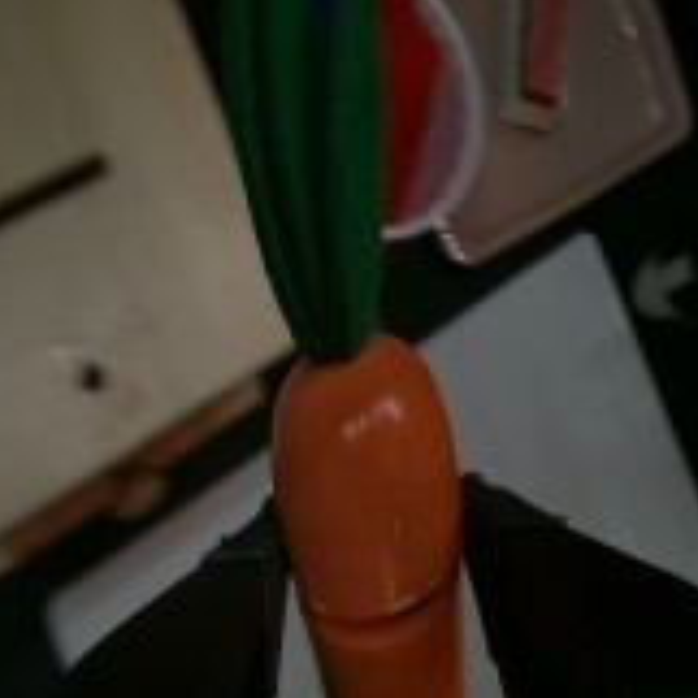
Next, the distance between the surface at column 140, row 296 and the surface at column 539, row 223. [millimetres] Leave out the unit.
250
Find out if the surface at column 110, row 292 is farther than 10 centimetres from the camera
yep
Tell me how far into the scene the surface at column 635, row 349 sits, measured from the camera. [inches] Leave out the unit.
16.1
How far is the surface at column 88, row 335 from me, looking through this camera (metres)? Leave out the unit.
0.254
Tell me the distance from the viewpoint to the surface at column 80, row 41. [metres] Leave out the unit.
0.276
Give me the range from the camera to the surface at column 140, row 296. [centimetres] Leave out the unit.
26.1
